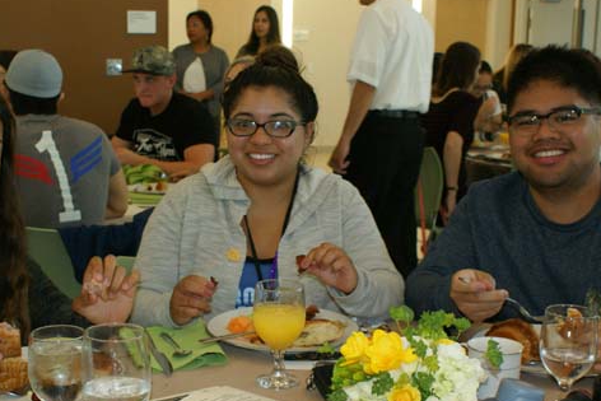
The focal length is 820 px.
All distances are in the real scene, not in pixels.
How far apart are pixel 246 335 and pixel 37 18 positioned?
504 centimetres

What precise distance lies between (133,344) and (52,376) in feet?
0.48

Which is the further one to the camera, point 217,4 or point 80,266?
point 217,4

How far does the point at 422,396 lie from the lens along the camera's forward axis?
3.62 ft

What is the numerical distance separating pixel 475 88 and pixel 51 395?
709 cm

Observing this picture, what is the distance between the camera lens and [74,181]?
3.25 meters

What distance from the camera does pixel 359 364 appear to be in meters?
1.17

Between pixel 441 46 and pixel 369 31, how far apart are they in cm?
907

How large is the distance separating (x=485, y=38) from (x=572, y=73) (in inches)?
481

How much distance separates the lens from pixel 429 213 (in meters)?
5.12

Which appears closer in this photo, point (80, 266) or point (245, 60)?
point (80, 266)

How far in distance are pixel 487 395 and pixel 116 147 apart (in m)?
3.50

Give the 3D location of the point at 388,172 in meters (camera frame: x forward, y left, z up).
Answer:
(5.02, -0.53, 0.17)

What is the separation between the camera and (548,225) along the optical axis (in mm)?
2180

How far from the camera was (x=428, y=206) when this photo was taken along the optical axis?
5098mm

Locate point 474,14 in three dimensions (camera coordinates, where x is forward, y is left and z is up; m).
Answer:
(13.89, -2.82, 3.03)

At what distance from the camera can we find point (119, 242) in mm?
2951

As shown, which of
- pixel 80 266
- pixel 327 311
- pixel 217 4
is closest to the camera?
pixel 327 311

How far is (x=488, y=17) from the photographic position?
45.7 feet

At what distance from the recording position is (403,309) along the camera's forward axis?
1.26m

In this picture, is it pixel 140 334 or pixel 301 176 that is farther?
pixel 301 176

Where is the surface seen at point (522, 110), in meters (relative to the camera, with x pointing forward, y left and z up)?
(2.17, -0.56, 0.23)

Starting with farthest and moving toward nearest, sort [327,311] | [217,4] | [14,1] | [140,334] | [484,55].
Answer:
[484,55], [217,4], [14,1], [327,311], [140,334]
